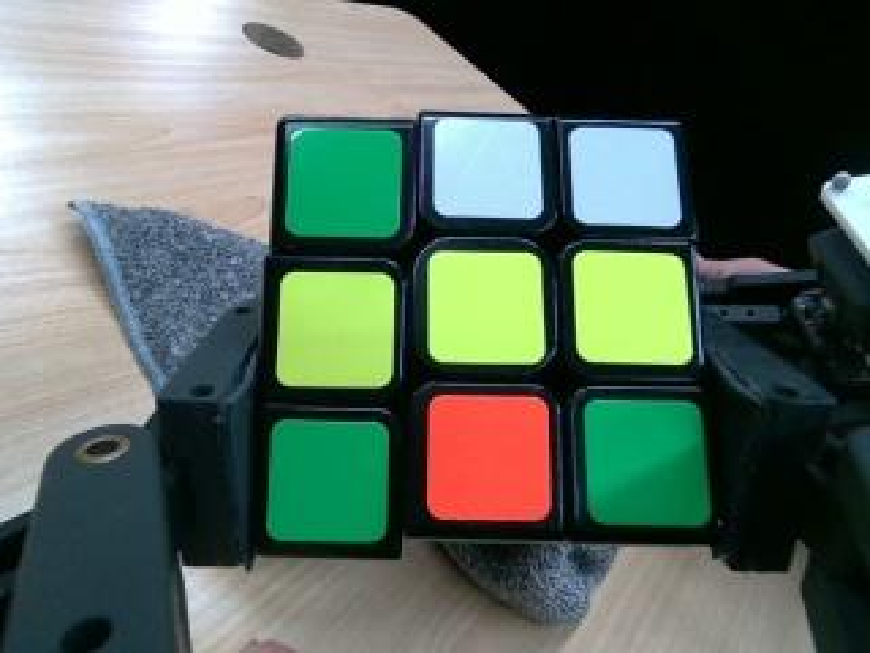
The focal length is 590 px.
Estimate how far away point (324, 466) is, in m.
0.08
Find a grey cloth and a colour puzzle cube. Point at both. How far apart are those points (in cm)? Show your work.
Grey cloth: pixel (180, 265), depth ≈ 23.9 cm
Colour puzzle cube: pixel (479, 412), depth ≈ 8.1 cm
Offset in the image plane ≈ 10.7 cm
Depth offset = 23.9 − 8.1 = 15.8 cm
Distance = √(offset in the image plane² + depth offset²) = √(10.7² + 15.8²) = 19.1 cm
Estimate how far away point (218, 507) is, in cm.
7.4
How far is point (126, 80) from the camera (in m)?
0.33
